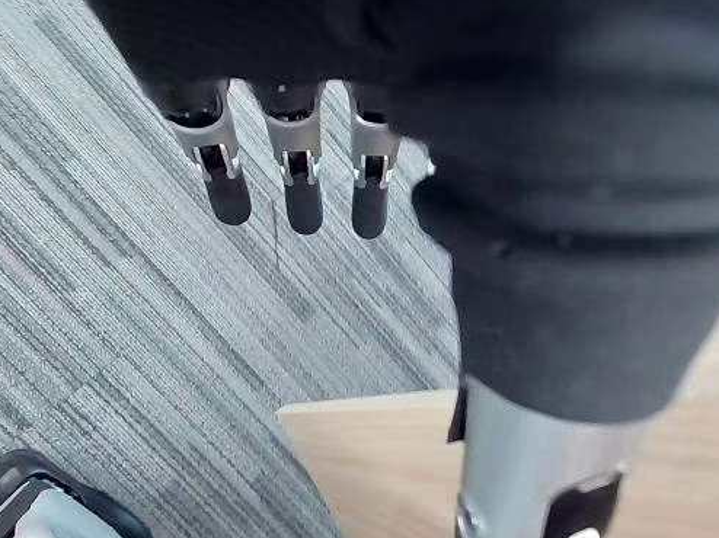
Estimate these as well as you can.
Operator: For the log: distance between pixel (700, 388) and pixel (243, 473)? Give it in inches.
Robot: My estimate is 21.0 inches.
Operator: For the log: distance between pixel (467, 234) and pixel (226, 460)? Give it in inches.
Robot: My estimate is 22.8 inches.
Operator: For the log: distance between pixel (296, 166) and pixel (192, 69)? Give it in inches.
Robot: My estimate is 3.4 inches.
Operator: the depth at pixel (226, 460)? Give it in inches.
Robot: Pixel (226, 460) sits about 21.4 inches away.
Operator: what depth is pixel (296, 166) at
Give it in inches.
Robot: It's 6.1 inches away.
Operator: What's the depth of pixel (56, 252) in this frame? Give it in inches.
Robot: The camera is 20.8 inches from pixel (56, 252).
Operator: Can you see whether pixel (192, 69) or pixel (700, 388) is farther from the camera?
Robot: Pixel (700, 388) is further.
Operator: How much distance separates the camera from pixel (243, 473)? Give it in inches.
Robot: Around 21.5 inches.
